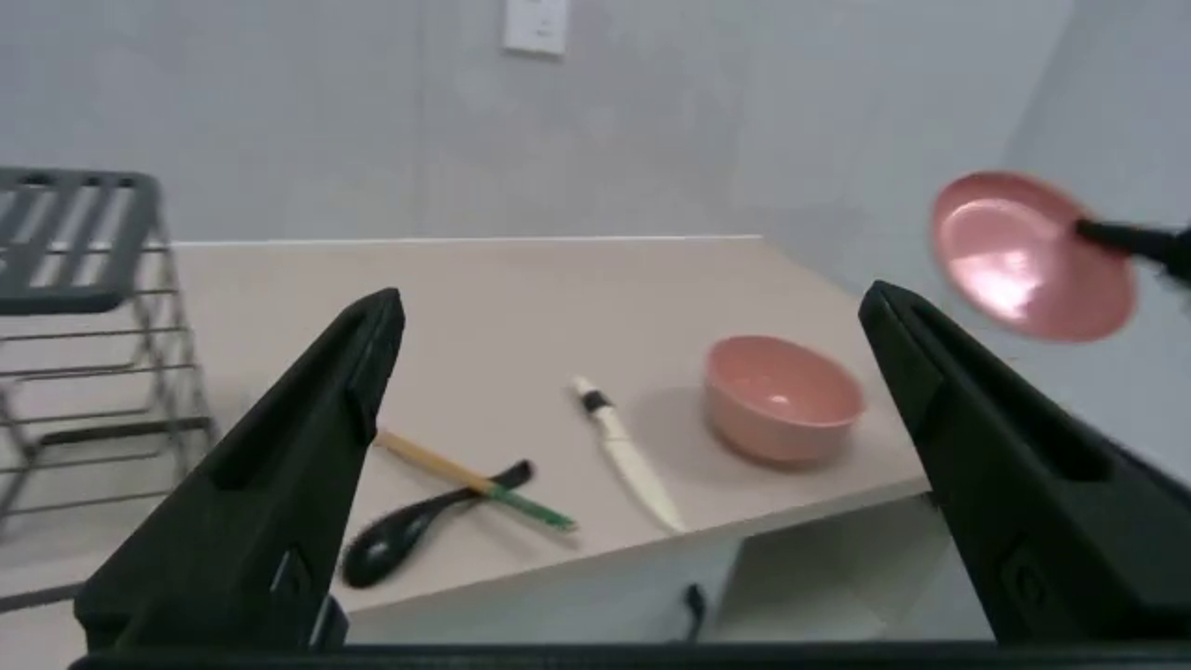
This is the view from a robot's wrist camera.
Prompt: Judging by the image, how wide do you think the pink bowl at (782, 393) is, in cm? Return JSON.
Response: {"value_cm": 12.6}

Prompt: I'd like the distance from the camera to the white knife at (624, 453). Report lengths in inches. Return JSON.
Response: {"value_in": 20.7}

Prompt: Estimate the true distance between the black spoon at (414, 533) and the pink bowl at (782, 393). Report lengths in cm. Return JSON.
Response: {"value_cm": 38.6}

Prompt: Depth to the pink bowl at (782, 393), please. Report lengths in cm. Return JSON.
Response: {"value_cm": 61.9}

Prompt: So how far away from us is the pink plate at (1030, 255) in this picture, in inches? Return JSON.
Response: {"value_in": 20.2}

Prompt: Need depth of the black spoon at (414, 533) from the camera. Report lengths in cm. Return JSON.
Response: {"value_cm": 40.3}

